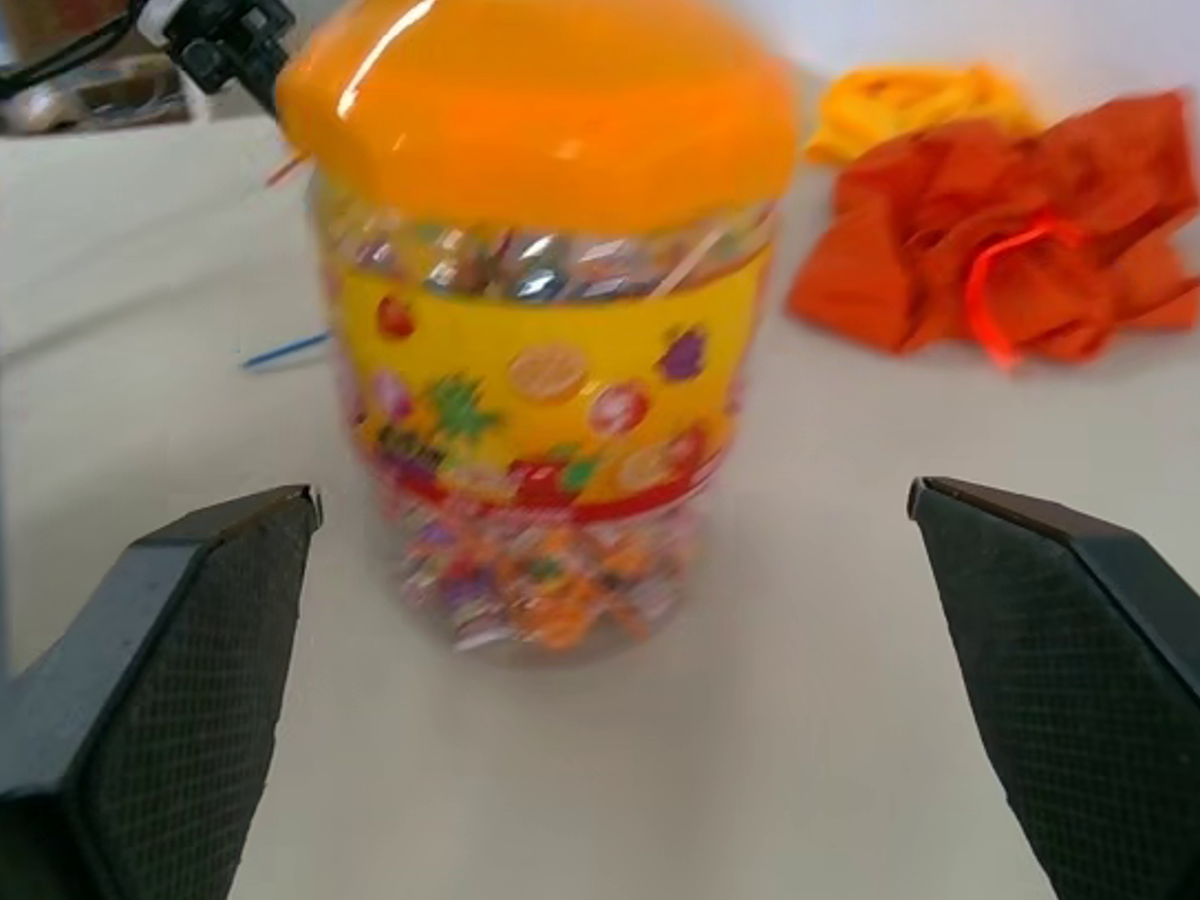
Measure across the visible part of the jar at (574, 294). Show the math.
True size ~ 12.2 cm
Endpoints: (334, 347), (768, 253)
Size in pixels = sqrt((768 - 334)**2 + (347 - 253)**2) = 444 px
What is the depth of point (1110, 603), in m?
0.07
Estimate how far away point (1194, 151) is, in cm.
57.5
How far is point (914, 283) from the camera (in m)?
0.49
